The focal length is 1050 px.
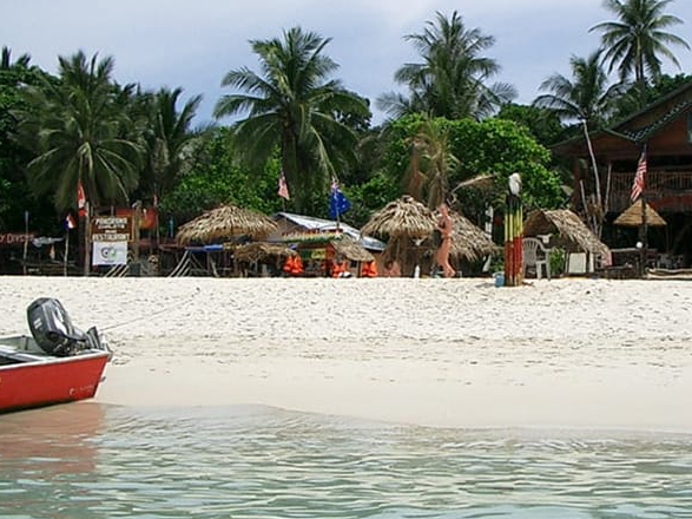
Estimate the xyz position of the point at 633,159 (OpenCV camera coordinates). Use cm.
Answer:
(964, -334, 3470)

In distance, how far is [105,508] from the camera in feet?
21.1

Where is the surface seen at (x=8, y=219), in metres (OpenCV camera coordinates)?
(-13.88, -1.65, 44.74)

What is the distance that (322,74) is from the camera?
38048mm

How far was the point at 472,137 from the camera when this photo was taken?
3448 centimetres

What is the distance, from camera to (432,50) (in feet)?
137

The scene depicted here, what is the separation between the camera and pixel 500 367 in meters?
12.2

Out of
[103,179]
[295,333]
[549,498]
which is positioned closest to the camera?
[549,498]

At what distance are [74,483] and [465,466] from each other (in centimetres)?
265

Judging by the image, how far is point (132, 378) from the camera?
1244 cm

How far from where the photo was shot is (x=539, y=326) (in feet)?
50.6

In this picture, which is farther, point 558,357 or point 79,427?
point 558,357

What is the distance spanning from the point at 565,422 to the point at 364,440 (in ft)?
6.13

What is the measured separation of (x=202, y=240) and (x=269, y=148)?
5.91 meters

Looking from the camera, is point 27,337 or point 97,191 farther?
point 97,191

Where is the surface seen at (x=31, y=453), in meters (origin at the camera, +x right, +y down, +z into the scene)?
(-2.44, 1.51, 8.48)

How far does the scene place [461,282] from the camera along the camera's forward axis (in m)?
19.0

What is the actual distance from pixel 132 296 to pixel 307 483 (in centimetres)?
1315

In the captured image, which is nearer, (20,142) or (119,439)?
(119,439)

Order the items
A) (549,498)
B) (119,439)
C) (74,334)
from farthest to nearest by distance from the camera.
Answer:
(74,334), (119,439), (549,498)

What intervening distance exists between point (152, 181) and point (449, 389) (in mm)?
35989

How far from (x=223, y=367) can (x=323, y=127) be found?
2590 centimetres

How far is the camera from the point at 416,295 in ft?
58.4
